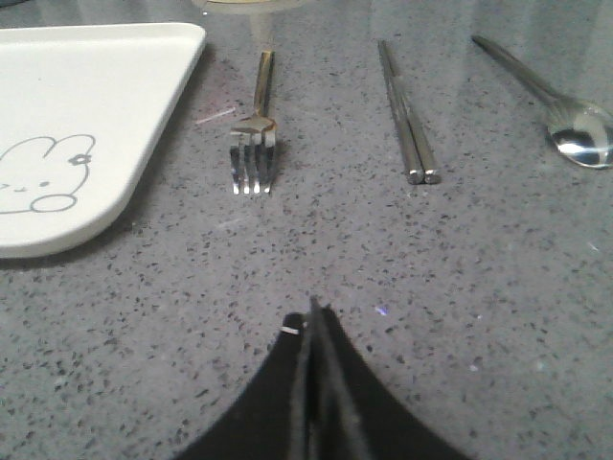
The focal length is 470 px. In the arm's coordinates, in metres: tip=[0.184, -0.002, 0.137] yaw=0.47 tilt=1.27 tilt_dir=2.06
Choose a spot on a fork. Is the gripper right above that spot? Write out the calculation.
Fork: at (254, 134)
Spot straight below the gripper: (324, 415)
Error right in the picture ≈ -0.028 m
Error up in the picture ≈ 0.131 m
Picture right, in the arm's axes = (cos(yaw), sin(yaw)) = (cos(0.47), sin(0.47)) = (0.892, 0.453)
Picture up, in the arm's axes = (-sin(yaw), cos(yaw)) = (-0.453, 0.892)
Move = error right · picture right + error up · picture up = -0.028 · (0.892, 0.453) + 0.131 · (-0.453, 0.892) = (-0.084, 0.104) m
New position = tip + move = (0.184, -0.002) + (-0.084, 0.104) = (0.100, 0.102) m
Length of the move = √((-0.084)² + 0.104²) = 0.134 m
Lined up (within 0.02 m)? 0.134 ≥ 0.02, so no
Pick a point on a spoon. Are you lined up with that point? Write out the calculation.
Spoon: at (565, 110)
Spot straight below the gripper: (324, 415)
Error right in the picture ≈ 0.133 m
Error up in the picture ≈ 0.161 m
Picture right, in the arm's axes = (cos(yaw), sin(yaw)) = (cos(0.47), sin(0.47)) = (0.892, 0.453)
Picture up, in the arm's axes = (-sin(yaw), cos(yaw)) = (-0.453, 0.892)
Move = error right · picture right + error up · picture up = 0.133 · (0.892, 0.453) + 0.161 · (-0.453, 0.892) = (0.046, 0.204) m
New position = tip + move = (0.184, -0.002) + (0.046, 0.204) = (0.230, 0.202) m
Length of the move = √(0.046² + 0.204²) = 0.209 m
Lined up (within 0.02 m)? 0.209 ≥ 0.02, so no
